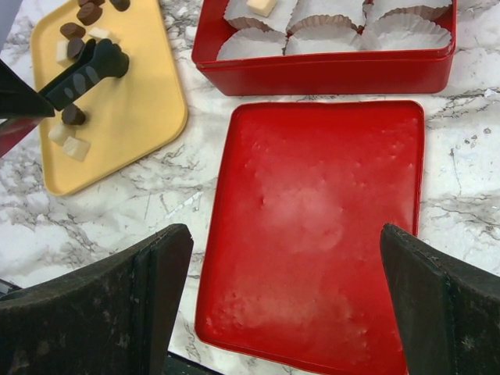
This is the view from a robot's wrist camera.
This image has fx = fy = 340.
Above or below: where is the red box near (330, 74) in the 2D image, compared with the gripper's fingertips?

above

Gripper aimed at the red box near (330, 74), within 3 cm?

no

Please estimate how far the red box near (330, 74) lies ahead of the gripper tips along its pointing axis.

20.5 cm

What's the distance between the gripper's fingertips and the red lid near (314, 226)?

17.9 cm

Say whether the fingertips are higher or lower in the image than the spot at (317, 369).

higher

